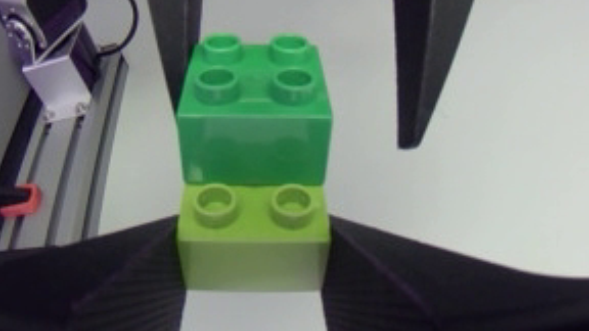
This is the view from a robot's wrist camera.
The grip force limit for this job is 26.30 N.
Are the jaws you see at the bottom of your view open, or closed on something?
They are closed on a block held between them.
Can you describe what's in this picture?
Two dark jaws hold a toy brick at the bottom of the view, with another studded brick just beyond it between two dark prongs, over a pale surface with a metal rail and some equipment on the left.
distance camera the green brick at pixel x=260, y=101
10.4 cm
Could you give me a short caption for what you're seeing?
A robot gripper lines up two studded toy bricks above a pale work surface.
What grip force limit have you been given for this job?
My grip force limit for this job is 26.30 N.
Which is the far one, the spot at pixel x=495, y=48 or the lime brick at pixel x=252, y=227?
the spot at pixel x=495, y=48
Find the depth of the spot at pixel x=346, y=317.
8.3 cm
